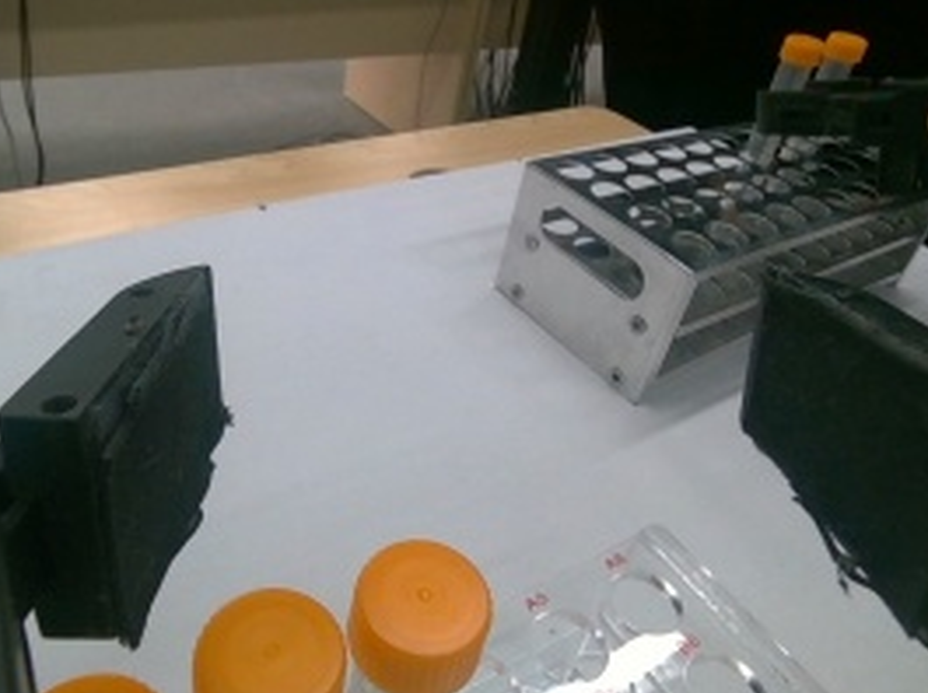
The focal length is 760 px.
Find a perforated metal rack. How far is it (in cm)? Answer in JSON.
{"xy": [649, 225], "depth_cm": 33.3}
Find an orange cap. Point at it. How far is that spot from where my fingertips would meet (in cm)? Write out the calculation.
Where the fingertips would meet: pixel (472, 317), depth ≈ 11.2 cm
Orange cap: pixel (425, 603), depth ≈ 11.1 cm
Forward = object depth - fingertip depth = 11.1 - 11.2 = -0.1 cm
Right of the fingertips ≈ -0.7 cm
Down from the fingertips ≈ 4.2 cm
Distance = √(forward² + right² + down²) = √((-0.1)² + (-0.7)² + 4.2²) = 4.3 cm
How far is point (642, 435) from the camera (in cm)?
32.7
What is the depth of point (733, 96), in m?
1.320
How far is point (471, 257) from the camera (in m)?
0.427
